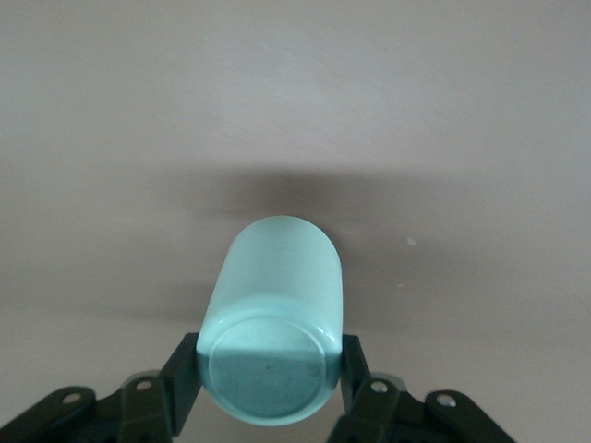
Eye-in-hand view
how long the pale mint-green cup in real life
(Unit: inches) 4.1 in
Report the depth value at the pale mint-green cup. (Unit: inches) 5.1 in
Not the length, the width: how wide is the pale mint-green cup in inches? 2.1 in
